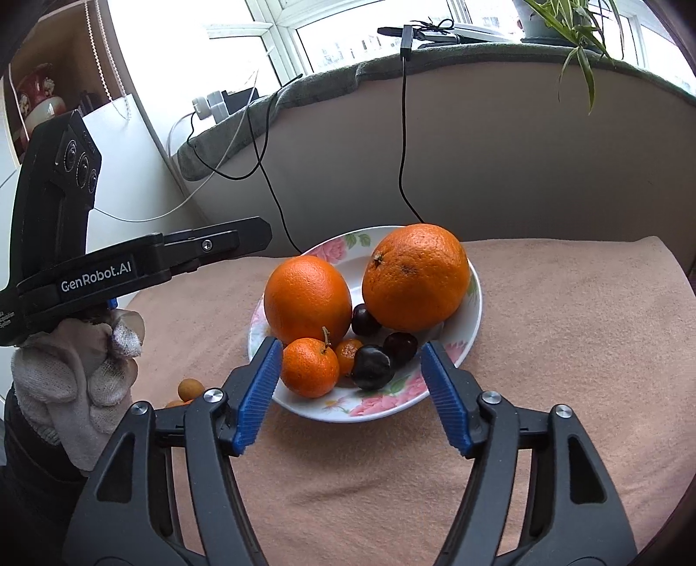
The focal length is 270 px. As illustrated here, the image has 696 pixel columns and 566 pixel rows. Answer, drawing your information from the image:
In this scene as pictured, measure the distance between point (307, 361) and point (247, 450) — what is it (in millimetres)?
99

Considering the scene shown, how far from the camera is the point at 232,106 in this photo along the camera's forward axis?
1.287 ft

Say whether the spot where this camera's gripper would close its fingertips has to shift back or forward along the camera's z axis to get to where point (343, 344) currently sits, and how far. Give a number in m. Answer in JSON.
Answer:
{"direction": "forward", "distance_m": 0.048}

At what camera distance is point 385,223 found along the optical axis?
0.411 meters

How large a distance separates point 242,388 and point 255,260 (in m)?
0.290

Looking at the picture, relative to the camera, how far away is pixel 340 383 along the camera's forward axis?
0.169m

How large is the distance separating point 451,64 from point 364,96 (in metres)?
0.121

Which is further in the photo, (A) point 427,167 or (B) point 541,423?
(A) point 427,167

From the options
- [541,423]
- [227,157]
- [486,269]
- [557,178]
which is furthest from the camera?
[227,157]

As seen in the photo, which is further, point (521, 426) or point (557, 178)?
point (557, 178)

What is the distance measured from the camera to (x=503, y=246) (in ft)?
0.730

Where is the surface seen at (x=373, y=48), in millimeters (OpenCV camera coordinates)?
(98, -931, 807)

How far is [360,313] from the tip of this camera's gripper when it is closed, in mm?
62

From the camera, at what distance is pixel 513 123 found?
25.0 centimetres

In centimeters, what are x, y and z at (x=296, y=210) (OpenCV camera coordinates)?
(-9.0, -11.1, 44.5)

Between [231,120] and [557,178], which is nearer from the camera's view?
[557,178]

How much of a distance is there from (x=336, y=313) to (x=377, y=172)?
255 mm

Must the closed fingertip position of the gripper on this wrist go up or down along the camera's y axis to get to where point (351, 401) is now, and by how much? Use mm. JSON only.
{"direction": "down", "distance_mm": 38}

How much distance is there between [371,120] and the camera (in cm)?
30.9

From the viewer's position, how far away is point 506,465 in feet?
0.147

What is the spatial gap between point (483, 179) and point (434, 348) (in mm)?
303

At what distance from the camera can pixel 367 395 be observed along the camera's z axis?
14.7 cm

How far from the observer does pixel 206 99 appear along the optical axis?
14.83 inches

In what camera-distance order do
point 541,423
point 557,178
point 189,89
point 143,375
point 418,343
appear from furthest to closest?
point 189,89 → point 557,178 → point 143,375 → point 418,343 → point 541,423

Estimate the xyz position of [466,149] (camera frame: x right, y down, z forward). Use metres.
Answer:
(0.151, -0.162, 0.297)

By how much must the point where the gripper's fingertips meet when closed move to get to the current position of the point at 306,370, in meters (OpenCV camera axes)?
(-0.025, 0.016, 0.010)

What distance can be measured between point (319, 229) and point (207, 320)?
24.9 cm
